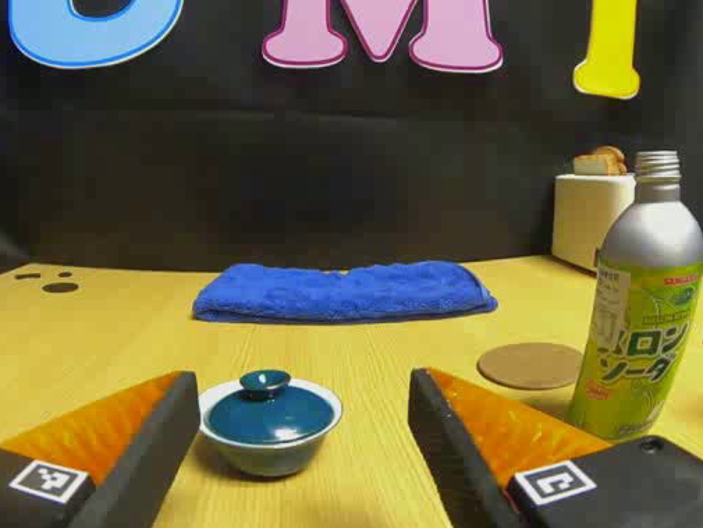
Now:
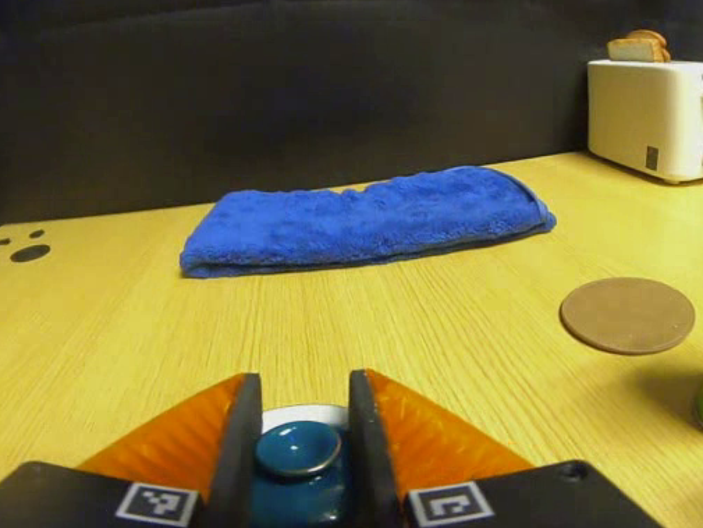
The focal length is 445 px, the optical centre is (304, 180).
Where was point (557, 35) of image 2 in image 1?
[528, 152]
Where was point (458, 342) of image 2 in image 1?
[394, 376]
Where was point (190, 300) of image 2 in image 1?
[195, 335]
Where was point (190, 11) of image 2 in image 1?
[225, 112]
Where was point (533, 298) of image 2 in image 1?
[461, 352]
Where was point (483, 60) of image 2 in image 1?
[459, 170]
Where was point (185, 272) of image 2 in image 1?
[196, 315]
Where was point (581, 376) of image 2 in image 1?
hidden
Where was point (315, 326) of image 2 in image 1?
[290, 360]
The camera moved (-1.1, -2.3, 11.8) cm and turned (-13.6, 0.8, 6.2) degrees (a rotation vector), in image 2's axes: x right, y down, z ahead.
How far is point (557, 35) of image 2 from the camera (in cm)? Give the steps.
In image 1: (528, 152)
Lens distortion: too large to triangulate
Depth: about 51.4 cm
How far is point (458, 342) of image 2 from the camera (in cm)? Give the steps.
In image 1: (394, 376)
Lens distortion: too large to triangulate
Depth: about 25.3 cm
